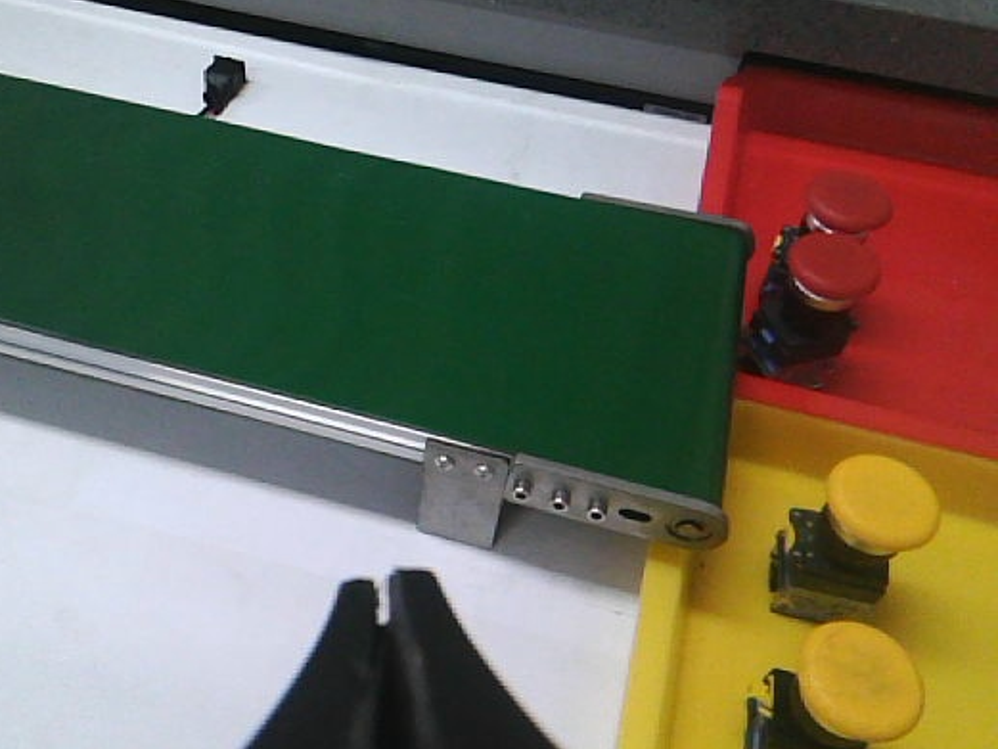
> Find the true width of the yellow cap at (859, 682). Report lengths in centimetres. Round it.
4 centimetres
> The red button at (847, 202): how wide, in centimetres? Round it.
4 centimetres
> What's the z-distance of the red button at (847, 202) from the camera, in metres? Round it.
0.42 metres
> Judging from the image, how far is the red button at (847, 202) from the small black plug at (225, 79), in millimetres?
368 millimetres
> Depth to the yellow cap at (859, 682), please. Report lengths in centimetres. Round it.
29 centimetres
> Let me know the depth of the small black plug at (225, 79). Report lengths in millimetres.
596 millimetres
